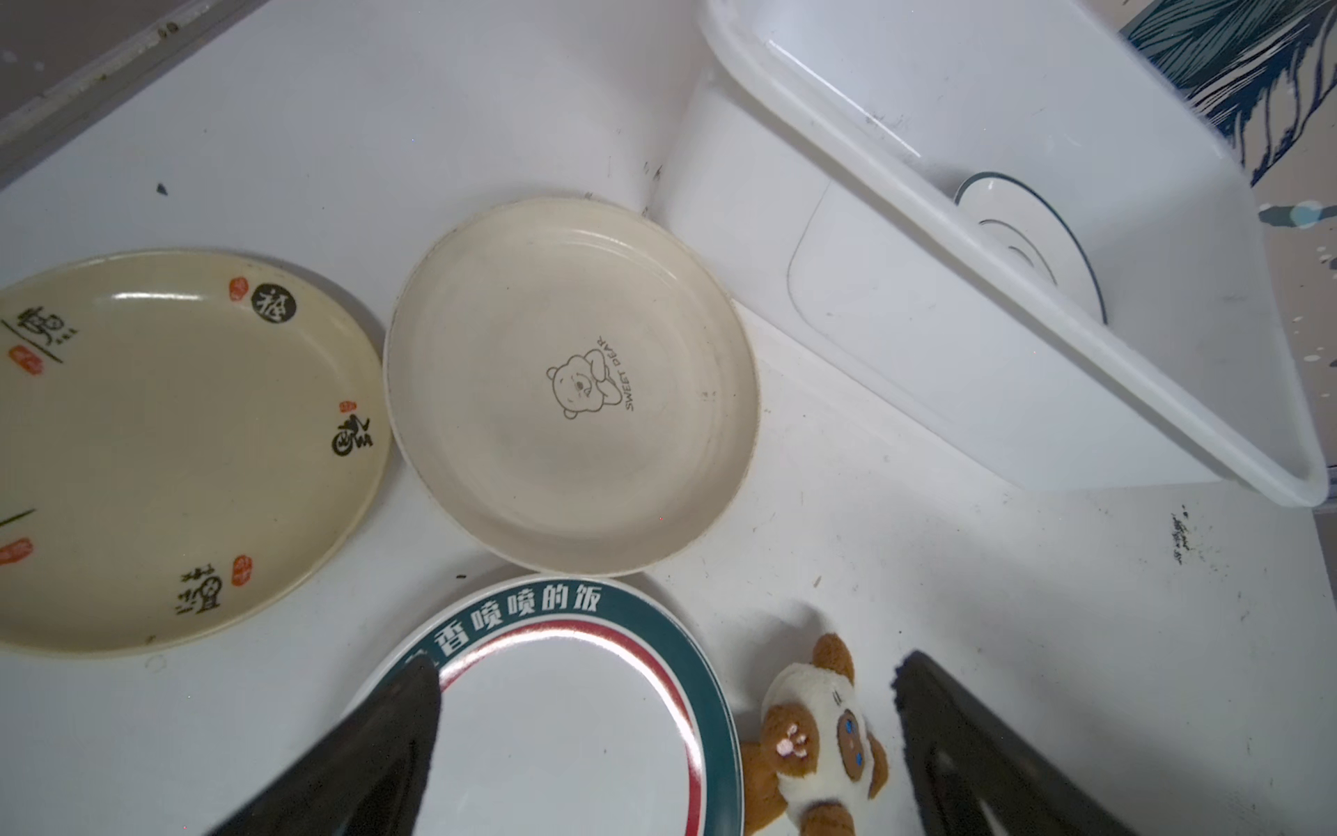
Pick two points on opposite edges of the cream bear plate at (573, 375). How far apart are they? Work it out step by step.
True size: about 19.5 cm
Edge pixels: (454, 231), (691, 540)
Size in the image = sqrt((691 - 454)^2 + (540 - 231)^2) = 389 px
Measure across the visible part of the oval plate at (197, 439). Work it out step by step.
True size: about 14.9 cm
Edge pixels: (196, 251), (196, 635)
Size in the image = 635 - 251 = 384 px
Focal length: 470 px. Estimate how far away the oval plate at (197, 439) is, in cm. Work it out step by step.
Distance = focal length * true size / size in the image = 470 * 14.9 / 384 = 18.2 cm
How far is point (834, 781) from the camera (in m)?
0.220
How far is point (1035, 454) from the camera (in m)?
0.325
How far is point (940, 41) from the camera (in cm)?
38.8
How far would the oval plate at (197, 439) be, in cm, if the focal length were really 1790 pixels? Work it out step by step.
Distance = focal length * true size / size in the image = 1790 * 14.9 / 384 = 69.5 cm
